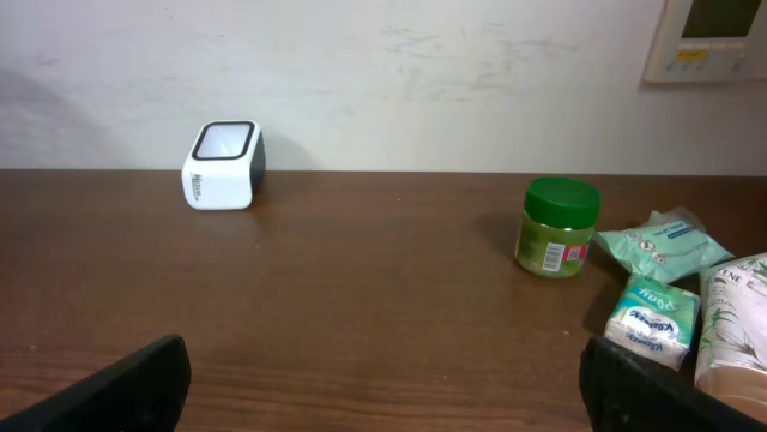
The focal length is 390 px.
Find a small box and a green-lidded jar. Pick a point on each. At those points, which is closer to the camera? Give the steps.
Small box: pixel (224, 166), depth ≈ 50.3 cm
Green-lidded jar: pixel (563, 199), depth ≈ 35.1 cm
Comparison: 35.1 < 50.3
Closer to the camera: green-lidded jar
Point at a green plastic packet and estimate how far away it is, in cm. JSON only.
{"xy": [664, 250], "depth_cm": 36.6}
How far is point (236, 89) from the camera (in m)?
0.588
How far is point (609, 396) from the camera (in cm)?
8.3
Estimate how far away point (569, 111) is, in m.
0.572
